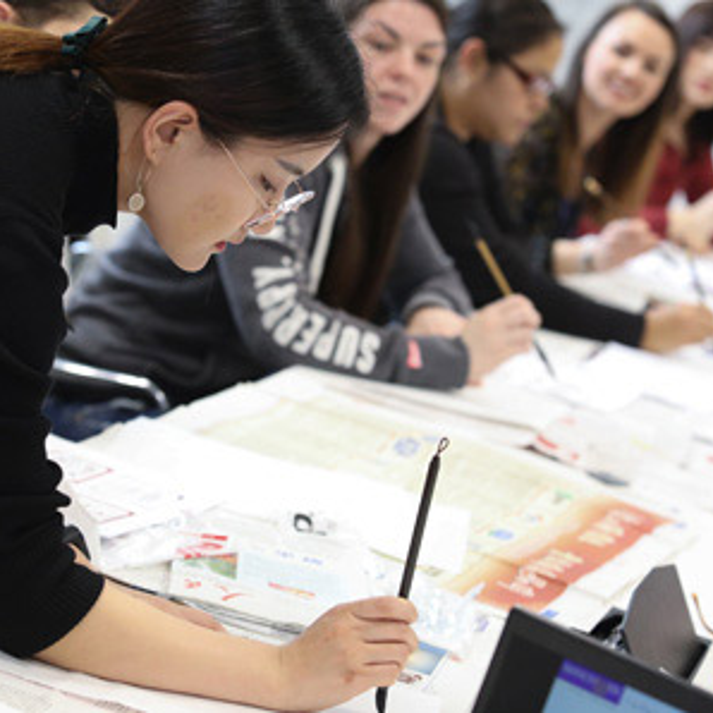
I want to know how far the ink brush on paper at 508,293 is from the camera.
roughly 9 ft
Ranking the black long-sleeve top at 489,218 and the eyeglasses on face at 264,204 by distance from the camera, which comes out farther?
the black long-sleeve top
In three-dimensional space, how far apart are the black long-sleeve top at 489,218 and the eyeglasses on face at 264,204?
roughly 4 ft
